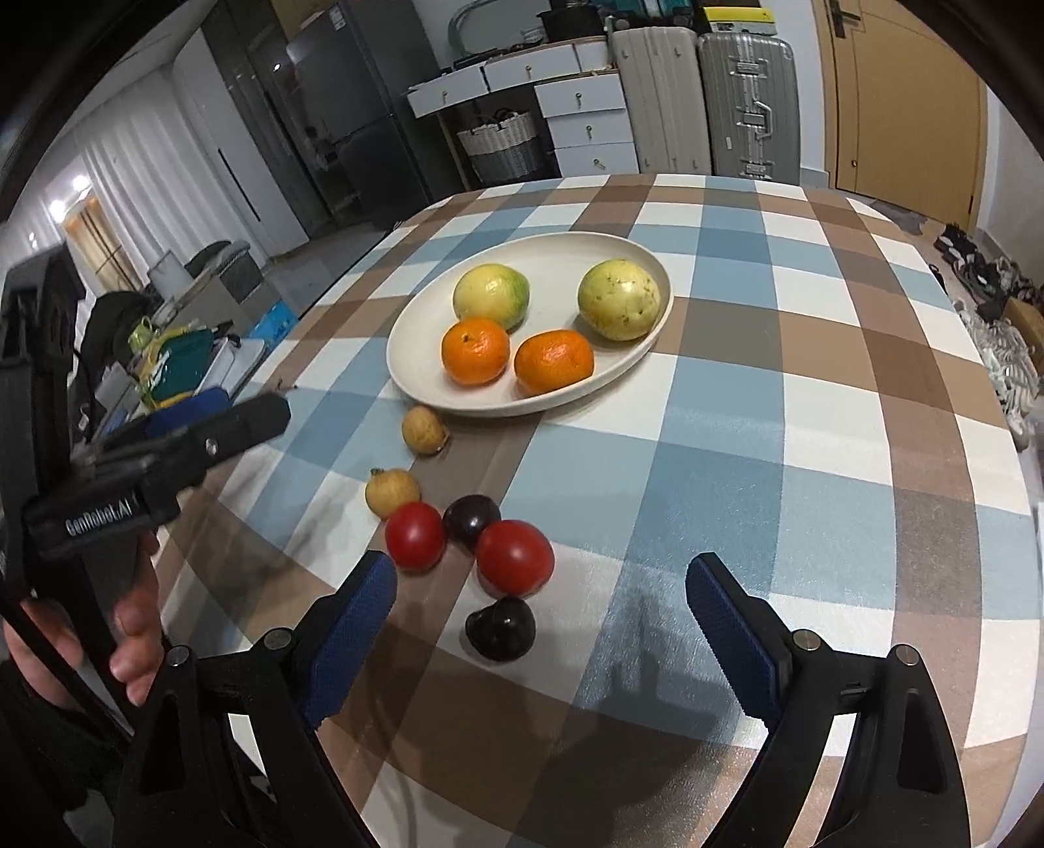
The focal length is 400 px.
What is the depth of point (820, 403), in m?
0.182
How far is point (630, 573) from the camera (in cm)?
16.0
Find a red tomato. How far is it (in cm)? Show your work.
Location: (513, 554)
Opposite edges: (486, 529), (542, 585)
Size in the image = √((542 - 486)² + (585 - 529)²) = 79 px
Physical size ≈ 3.2 cm
Depth = focal length × physical size / size in the image = 400 × 3.2 / 79 = 16.2 cm
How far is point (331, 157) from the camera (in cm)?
200.1
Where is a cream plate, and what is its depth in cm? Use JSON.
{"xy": [556, 260], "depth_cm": 30.5}
